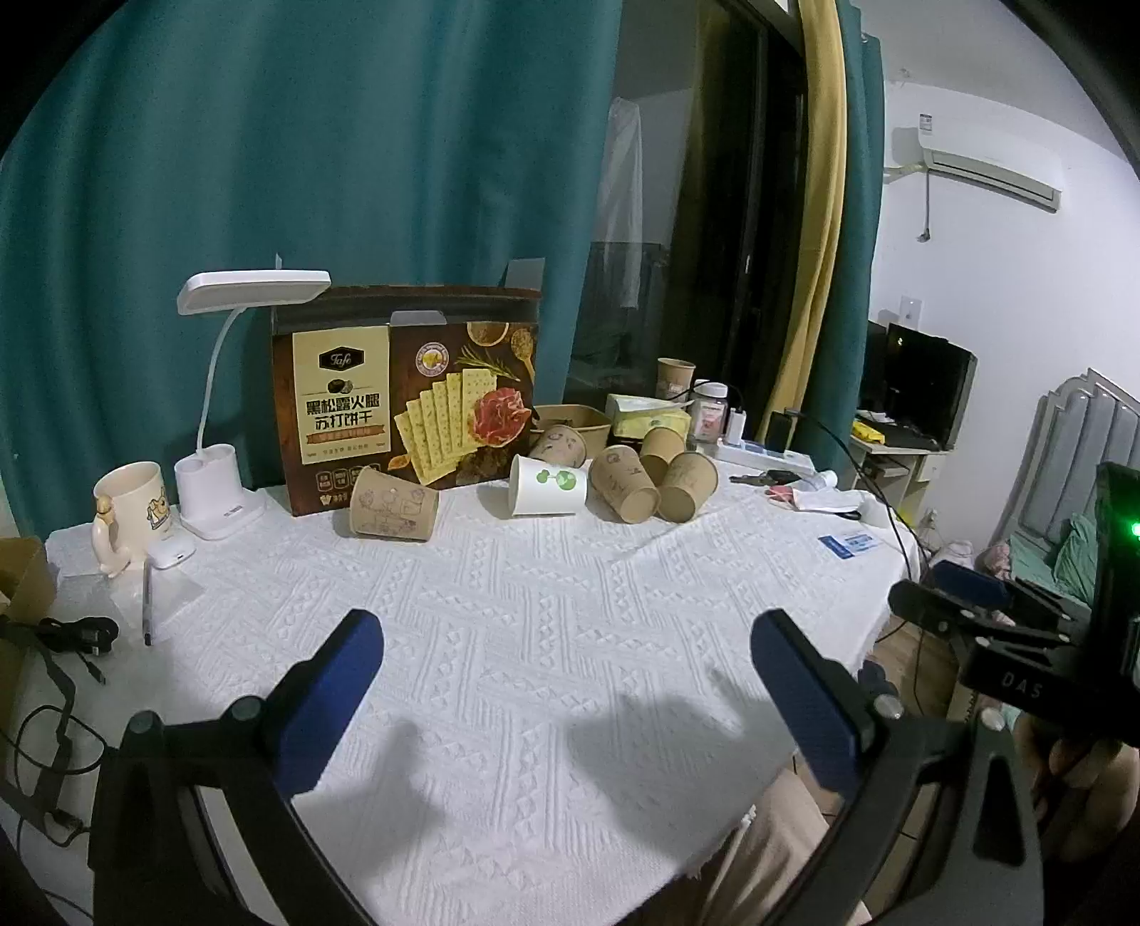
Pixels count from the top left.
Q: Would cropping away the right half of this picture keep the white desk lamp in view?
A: yes
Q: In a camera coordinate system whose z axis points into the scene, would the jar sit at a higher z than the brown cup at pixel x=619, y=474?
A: yes
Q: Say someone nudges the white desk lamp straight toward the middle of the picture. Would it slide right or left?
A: right
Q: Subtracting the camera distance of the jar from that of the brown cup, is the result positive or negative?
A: negative
